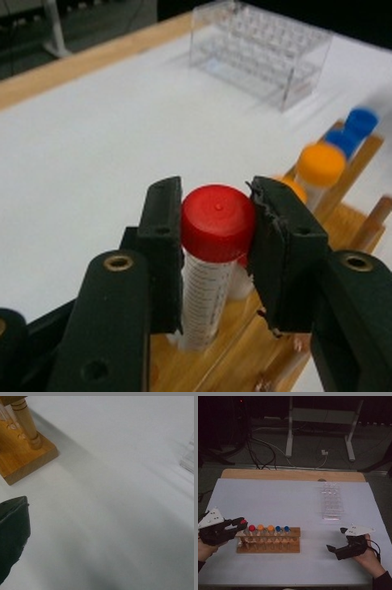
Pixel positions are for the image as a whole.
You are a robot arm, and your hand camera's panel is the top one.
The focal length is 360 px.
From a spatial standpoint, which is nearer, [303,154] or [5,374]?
[5,374]

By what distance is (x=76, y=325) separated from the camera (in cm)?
5.4

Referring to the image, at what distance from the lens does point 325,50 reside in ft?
1.42

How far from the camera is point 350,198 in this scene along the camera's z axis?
33.3 centimetres

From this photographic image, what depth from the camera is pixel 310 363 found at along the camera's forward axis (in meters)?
0.22

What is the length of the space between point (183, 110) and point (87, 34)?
1.95 metres

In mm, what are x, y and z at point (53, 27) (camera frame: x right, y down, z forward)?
(-709, -838, 1724)

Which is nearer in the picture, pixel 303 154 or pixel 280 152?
pixel 303 154

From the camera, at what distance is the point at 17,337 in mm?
55

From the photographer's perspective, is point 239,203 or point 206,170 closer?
point 239,203

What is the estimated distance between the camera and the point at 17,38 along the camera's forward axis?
195.7 centimetres

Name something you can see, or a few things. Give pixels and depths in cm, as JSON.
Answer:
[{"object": "orange cap", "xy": [322, 164], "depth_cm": 16.7}, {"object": "red-capped tube", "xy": [216, 223], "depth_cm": 9.3}, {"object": "blue caps", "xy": [361, 123], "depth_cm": 20.2}]

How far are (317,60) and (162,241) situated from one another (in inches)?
17.05

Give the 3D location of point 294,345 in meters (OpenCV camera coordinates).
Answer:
(0.044, 0.067, 0.160)

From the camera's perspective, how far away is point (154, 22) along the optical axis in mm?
2254

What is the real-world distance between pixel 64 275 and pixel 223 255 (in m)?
0.20

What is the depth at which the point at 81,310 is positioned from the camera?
58 mm

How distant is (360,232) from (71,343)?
205 mm
